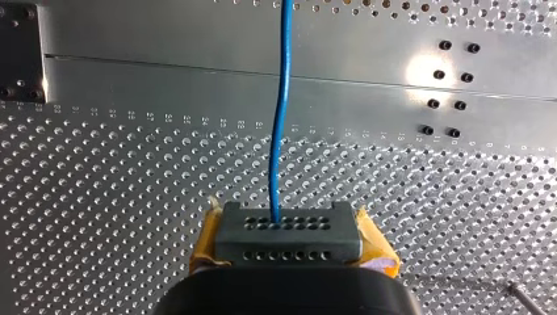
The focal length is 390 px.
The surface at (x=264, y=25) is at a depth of 407 mm.
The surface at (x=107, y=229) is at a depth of 475 mm.
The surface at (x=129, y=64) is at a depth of 418 mm.
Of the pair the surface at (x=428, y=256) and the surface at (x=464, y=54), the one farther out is the surface at (x=428, y=256).
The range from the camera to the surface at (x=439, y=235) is 483 mm.
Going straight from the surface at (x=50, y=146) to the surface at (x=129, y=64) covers 132 mm.
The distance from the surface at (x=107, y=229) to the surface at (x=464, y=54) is 448 mm.
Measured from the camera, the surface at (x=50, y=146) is 444 mm away.
